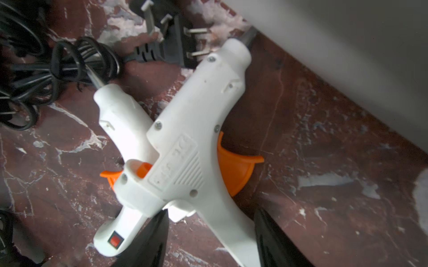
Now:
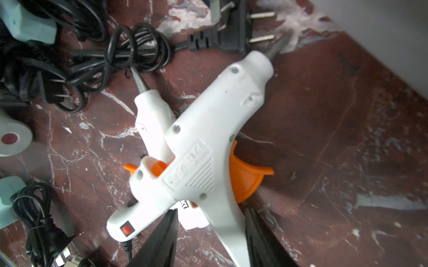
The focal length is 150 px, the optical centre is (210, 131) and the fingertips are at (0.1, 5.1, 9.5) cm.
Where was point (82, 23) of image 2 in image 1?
[16, 38]
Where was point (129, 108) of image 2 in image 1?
[82, 120]
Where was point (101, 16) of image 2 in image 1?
[35, 31]
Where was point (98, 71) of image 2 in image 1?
[46, 85]
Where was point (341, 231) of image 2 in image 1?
[290, 213]
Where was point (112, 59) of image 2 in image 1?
[60, 72]
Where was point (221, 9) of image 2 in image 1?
[159, 21]
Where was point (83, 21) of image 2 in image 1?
[17, 37]
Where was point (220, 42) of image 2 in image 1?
[163, 55]
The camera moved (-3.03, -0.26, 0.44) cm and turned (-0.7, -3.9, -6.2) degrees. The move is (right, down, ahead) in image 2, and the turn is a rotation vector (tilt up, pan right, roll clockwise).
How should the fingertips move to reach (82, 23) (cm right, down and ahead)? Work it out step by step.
In image 1: (16, 38)
Lens distortion: small
Corrected for the turn = (16, 38) rotated by (0.7, 3.9, 6.2) degrees = (50, 24)
Disparity in x = 50 - 82 = -32 px
Pixels from centre = 50 - 210 = -160 px
Depth = (focal length × move right - pixels from centre × move ahead) / disparity = (150 × (-3.03) - (-160) × 0.44) / (-32) = (-454.5 - (-70.4)) / (-32) = -384.1 / (-32) = 12.0 cm
Right of the camera ≈ -10.2 cm
Down from the camera ≈ -8.1 cm
Offset = (right, down, depth) - fingertips = (-10.2, -8.1, 12.0) - (0.1, 5.1, 9.5) = (-10.3, -13.2, 2.5) cm
Would the fingertips close on that exact spot? no
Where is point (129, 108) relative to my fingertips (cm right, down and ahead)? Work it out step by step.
In image 1: (82, 120)
Lens distortion: small
Corrected for the turn = (82, 120) rotated by (0.7, 3.9, 6.2) degrees = (100, 106)
Disparity in x = 100 - 129 = -29 px
Pixels from centre = 100 - 210 = -110 px
Depth = (focal length × move right - pixels from centre × move ahead) / disparity = (150 × (-3.03) - (-110) × 0.44) / (-29) = (-454.5 - (-48.4)) / (-29) = -406.1 / (-29) = 14.0 cm
Right of the camera ≈ -7.5 cm
Down from the camera ≈ -2.0 cm
Offset = (right, down, depth) - fingertips = (-7.5, -2.0, 14.0) - (0.1, 5.1, 9.5) = (-7.6, -7.1, 4.5) cm
Would the fingertips close on that exact spot? no
